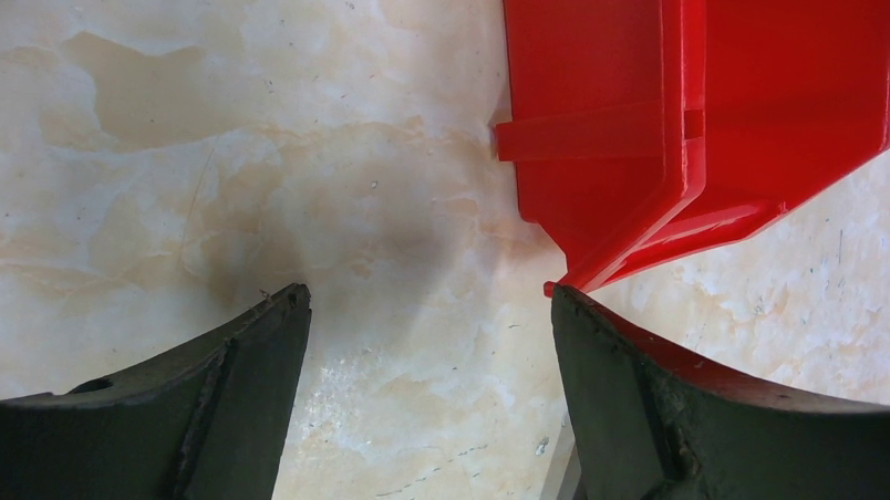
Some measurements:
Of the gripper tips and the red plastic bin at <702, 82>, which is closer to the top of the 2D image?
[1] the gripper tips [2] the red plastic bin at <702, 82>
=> 2
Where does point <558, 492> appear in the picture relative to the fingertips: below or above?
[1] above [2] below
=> 2
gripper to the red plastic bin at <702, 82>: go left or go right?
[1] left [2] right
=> 2
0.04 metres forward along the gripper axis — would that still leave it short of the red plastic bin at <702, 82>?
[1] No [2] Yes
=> 1
